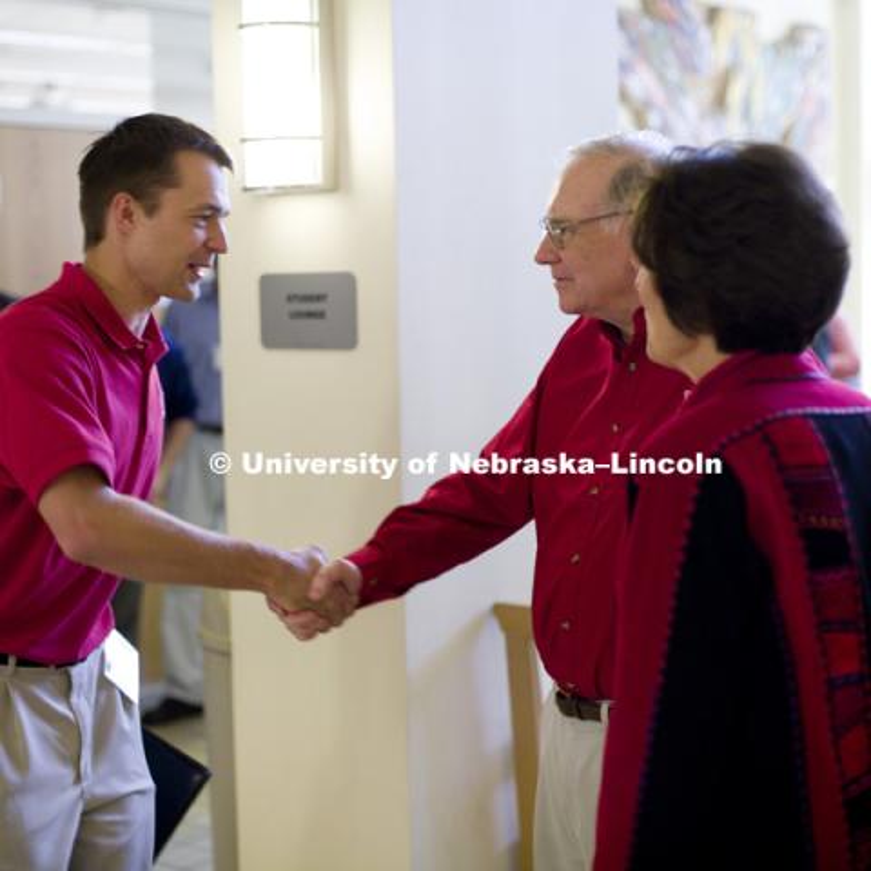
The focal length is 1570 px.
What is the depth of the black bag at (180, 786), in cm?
279.3
